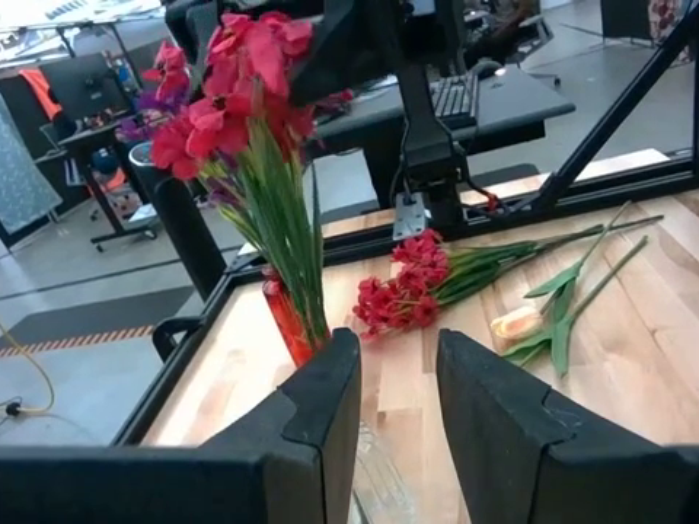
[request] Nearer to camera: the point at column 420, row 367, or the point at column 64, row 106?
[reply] The point at column 420, row 367
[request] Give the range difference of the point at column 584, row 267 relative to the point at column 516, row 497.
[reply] About 0.489 meters
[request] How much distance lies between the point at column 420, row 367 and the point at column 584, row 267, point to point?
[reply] About 0.238 meters
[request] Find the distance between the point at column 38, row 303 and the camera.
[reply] About 3.476 meters
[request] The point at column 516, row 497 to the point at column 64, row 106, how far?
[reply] About 4.229 meters
